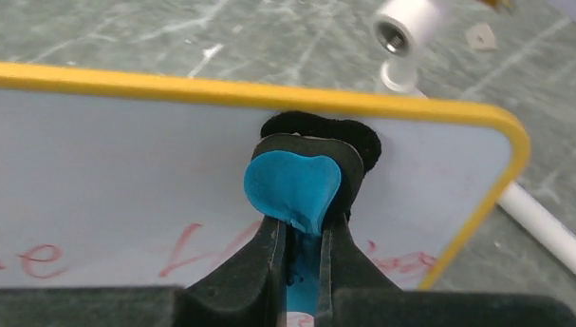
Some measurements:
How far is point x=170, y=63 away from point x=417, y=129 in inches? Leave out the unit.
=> 13.6
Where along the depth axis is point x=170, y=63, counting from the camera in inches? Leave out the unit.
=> 16.8
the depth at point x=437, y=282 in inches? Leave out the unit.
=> 14.0
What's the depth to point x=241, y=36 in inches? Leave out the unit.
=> 17.1
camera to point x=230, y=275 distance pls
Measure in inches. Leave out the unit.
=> 3.5
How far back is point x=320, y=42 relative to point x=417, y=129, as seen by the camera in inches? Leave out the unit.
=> 11.6
